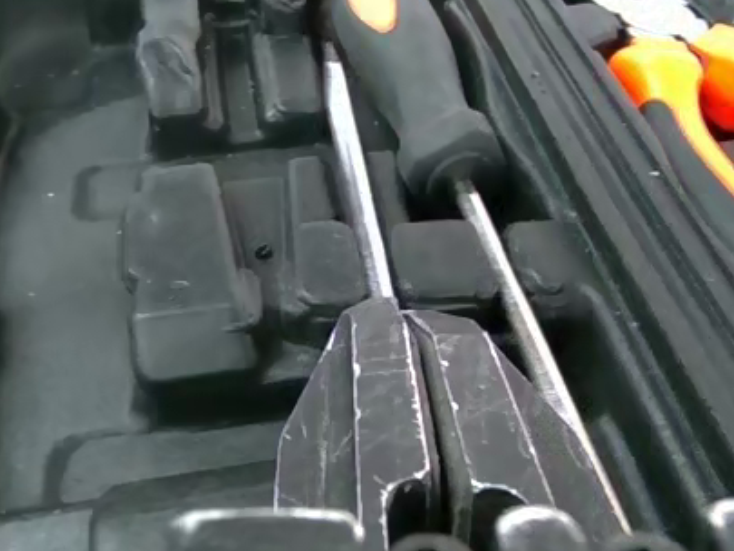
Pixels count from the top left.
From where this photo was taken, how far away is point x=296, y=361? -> 5.0 inches
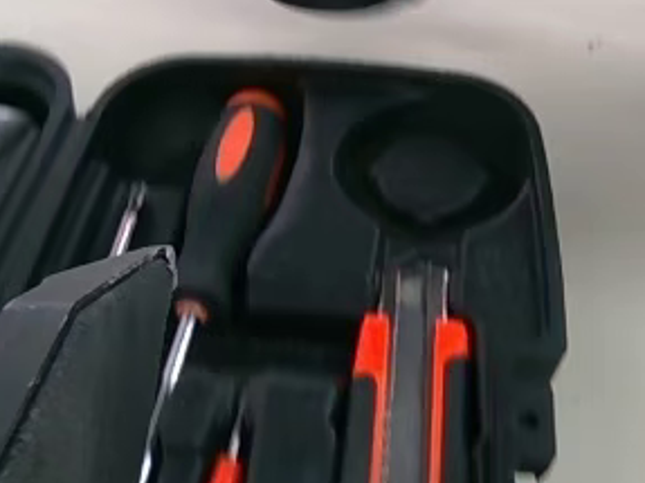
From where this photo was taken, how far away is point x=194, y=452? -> 8.2 inches
